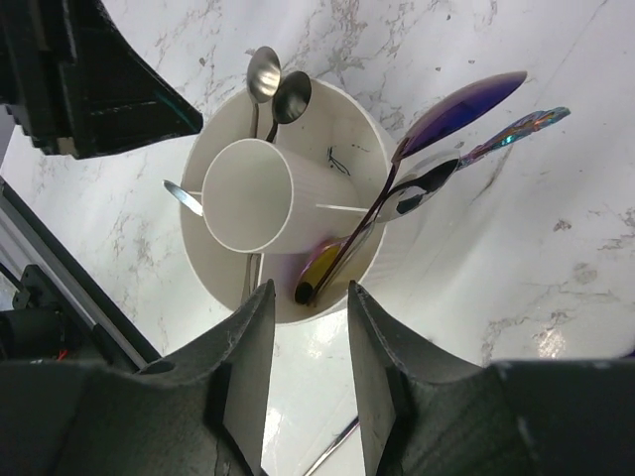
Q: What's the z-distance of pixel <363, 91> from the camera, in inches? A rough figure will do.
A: Close to 12 inches.
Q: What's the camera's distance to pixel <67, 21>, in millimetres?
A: Approximately 174 millimetres.
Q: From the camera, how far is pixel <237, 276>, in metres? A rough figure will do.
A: Around 0.27 metres.
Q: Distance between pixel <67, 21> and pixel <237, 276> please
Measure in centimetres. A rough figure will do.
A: It comes to 17 centimetres.
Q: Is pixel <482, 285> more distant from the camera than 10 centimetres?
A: yes
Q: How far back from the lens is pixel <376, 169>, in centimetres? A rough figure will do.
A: Looks like 30 centimetres.
